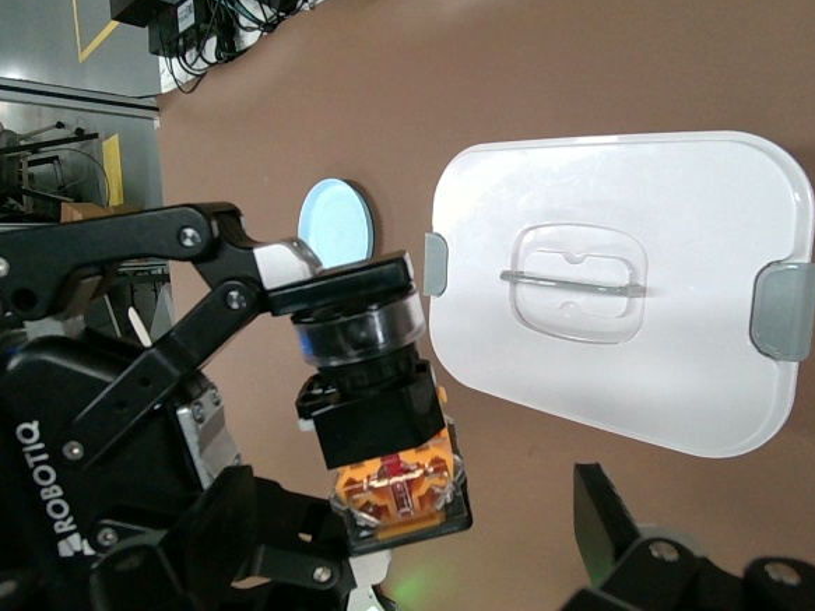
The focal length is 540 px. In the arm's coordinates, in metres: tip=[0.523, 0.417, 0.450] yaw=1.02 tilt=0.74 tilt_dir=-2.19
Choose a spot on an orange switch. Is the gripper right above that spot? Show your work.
Orange switch: pixel (399, 490)
Going straight down, the gripper lands at: (414, 474)
Gap right in the picture ~ 0.010 m (as if seen from straight overhead; perspective puts the point's pixel left of the landing spot)
Gap up in the picture ~ 0.004 m
Picture right, in the arm's axes = (cos(yaw), sin(yaw)) = (cos(1.02), sin(1.02)) = (0.523, 0.852)
Picture up, in the arm's axes = (-sin(yaw), cos(yaw)) = (-0.852, 0.523)
Move = gap right * picture right + gap up * picture up = 0.010 * (0.523, 0.852) + 0.004 * (-0.852, 0.523) = (0.002, 0.011) m
Goal = tip + move = (0.523, 0.417) + (0.002, 0.011) = (0.525, 0.428) m
Length of the move = sqrt(0.002**2 + 0.011**2) = 0.011 m
Lined up (within 0.02 m)? 0.011 < 0.02, so yes
